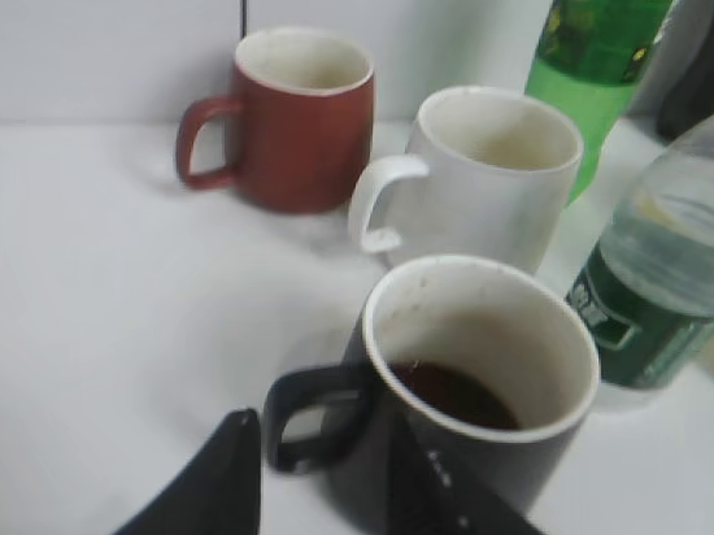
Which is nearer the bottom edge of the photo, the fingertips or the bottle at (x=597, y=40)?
The fingertips are nearer the bottom of the photo than the bottle at (x=597, y=40).
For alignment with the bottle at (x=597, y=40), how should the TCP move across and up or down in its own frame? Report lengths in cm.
Move 14.3 cm right and 7.4 cm up.
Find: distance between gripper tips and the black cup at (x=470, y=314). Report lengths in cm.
About 15.7 cm straight-line.
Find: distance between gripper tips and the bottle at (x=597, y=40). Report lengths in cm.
About 30.4 cm straight-line.
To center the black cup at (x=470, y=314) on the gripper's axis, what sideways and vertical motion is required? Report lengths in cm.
It's 6.2 cm right and 2.9 cm down.
